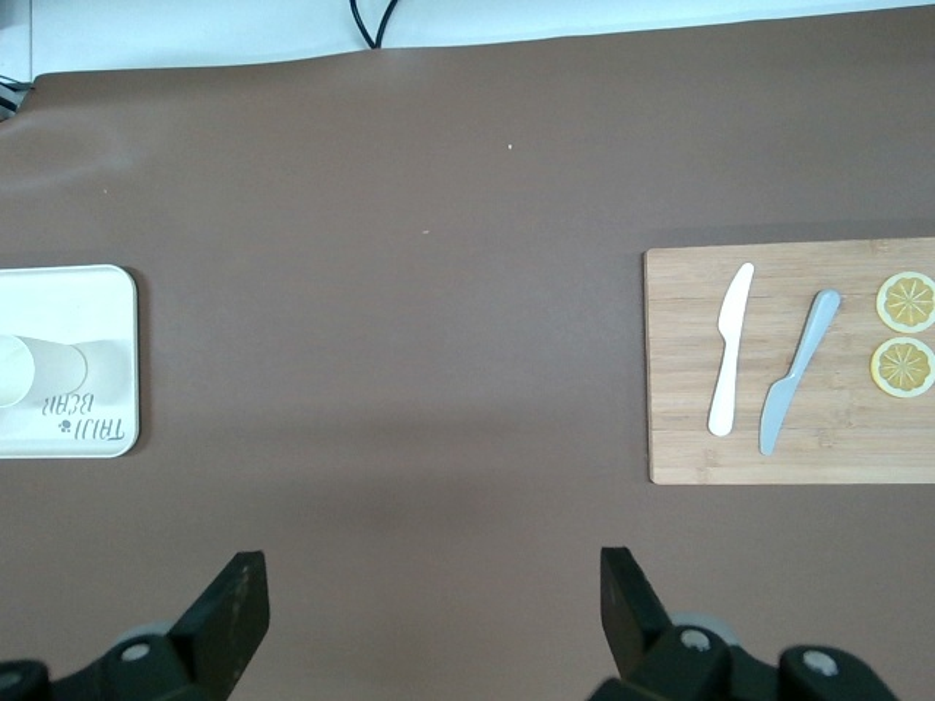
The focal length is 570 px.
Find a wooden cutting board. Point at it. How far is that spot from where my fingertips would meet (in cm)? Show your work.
Where the fingertips would meet: pixel (433, 558), depth ~ 16.4 cm
Wooden cutting board: pixel (849, 431), depth ~ 54.9 cm
Forward = object depth - fingertip depth = 54.9 - 16.4 = 38.5 cm
Right of the fingertips ~ 38.2 cm
Down from the fingertips ~ 1.7 cm
Distance = sqrt(forward**2 + right**2 + down**2) = sqrt(38.5**2 + 38.2**2 + 1.7**2) = 54.3 cm
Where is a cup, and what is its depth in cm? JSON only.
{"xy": [37, 368], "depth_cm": 57.2}
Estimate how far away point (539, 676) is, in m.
0.590
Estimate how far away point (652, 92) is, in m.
0.586
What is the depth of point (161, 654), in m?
0.102
